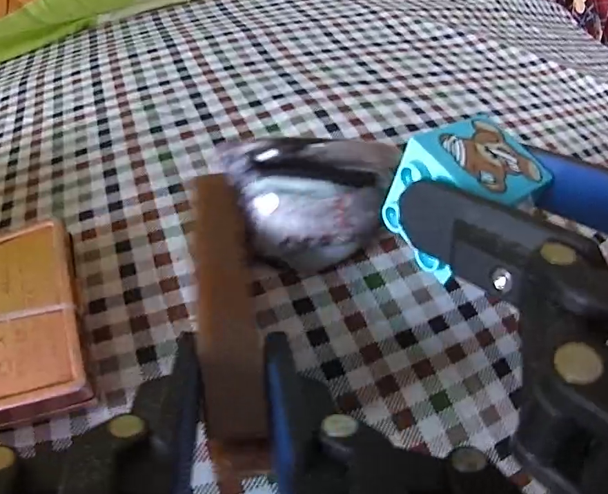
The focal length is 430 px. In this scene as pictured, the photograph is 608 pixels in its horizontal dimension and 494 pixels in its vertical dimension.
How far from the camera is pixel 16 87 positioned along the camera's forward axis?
0.761 ft

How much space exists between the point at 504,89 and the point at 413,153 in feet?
0.631

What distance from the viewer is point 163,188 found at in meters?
0.176

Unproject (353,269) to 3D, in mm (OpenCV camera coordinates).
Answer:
(18, 8, 153)

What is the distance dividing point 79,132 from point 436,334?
20.2 cm

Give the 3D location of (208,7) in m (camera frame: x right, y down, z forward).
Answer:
(-0.074, -0.205, 0.312)

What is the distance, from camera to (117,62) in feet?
0.812

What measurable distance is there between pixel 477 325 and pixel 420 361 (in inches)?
1.06

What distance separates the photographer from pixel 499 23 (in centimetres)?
32.4

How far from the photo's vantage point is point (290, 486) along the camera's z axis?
0.067 m

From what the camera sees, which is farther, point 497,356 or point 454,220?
point 497,356

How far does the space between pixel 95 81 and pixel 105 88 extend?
0.014 meters

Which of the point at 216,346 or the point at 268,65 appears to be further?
the point at 268,65

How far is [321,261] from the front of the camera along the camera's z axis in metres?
0.144

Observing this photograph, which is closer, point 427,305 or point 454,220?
point 454,220

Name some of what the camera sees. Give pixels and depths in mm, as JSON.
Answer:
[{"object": "copper case", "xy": [25, 320], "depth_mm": 112}, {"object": "brown bar", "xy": [225, 292], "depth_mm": 113}]

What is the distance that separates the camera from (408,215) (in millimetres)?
107

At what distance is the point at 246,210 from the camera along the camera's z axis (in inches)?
5.10
